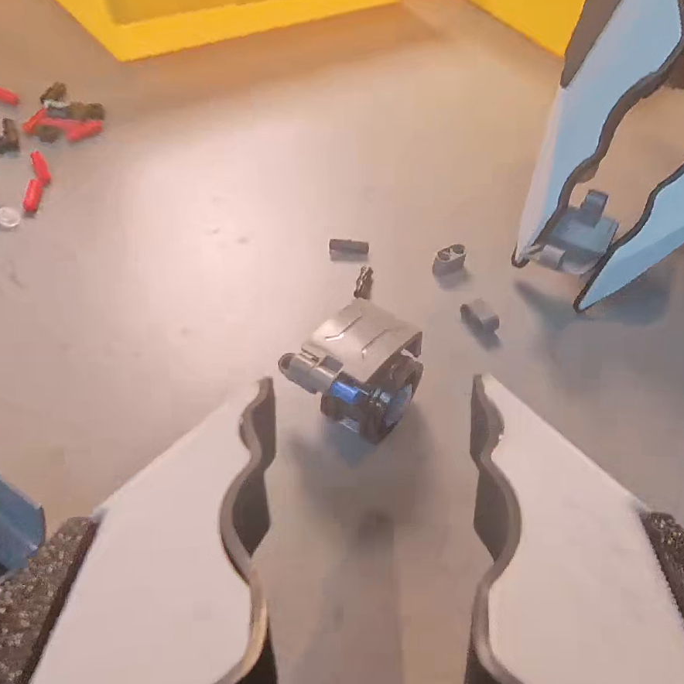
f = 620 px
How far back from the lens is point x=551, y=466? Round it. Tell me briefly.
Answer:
Somewhere near 10 cm.
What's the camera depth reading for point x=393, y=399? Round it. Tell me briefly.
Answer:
About 19 cm.
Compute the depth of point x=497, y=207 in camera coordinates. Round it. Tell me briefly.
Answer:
It's 30 cm away.
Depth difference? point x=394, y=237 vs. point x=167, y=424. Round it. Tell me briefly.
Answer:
Point x=394, y=237 is 7 cm farther back.
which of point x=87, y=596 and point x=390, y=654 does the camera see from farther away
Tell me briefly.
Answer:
That's point x=390, y=654.
